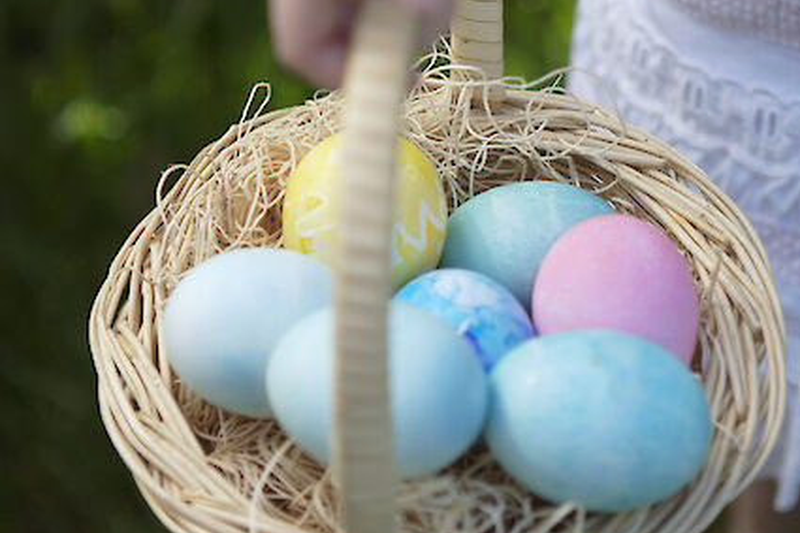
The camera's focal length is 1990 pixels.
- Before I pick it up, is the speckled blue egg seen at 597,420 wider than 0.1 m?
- No.
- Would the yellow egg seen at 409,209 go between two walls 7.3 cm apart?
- Yes.
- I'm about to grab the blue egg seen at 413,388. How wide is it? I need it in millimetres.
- It measures about 43 mm.
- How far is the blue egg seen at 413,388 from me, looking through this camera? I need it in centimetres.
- Its depth is about 49.3 cm.
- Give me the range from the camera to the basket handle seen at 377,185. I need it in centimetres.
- 43.5 cm from the camera.
